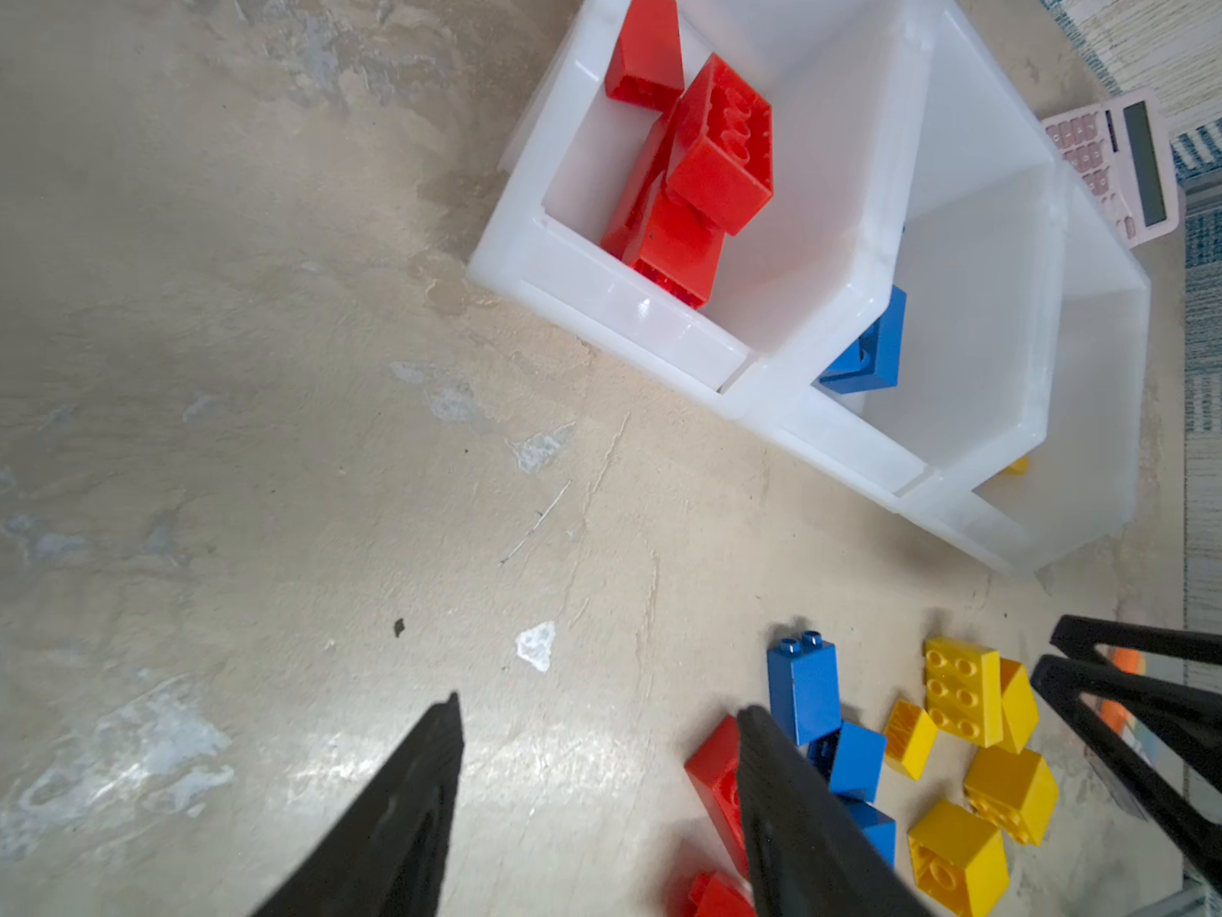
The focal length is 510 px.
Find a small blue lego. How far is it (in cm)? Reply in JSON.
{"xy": [802, 660], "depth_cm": 24.5}
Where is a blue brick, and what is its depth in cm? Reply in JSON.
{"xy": [868, 367], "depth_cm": 25.4}
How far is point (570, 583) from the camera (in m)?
0.208
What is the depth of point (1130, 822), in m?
0.448
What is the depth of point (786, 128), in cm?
23.9
